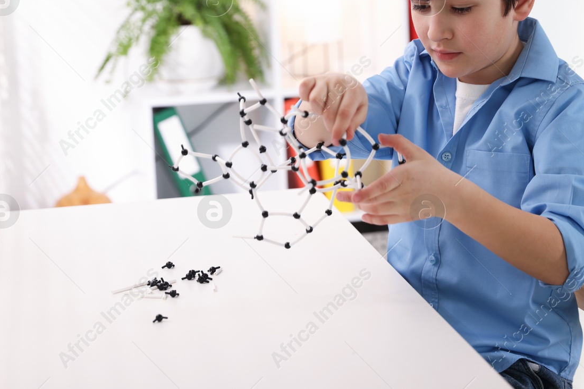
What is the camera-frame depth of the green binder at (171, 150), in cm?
245.7
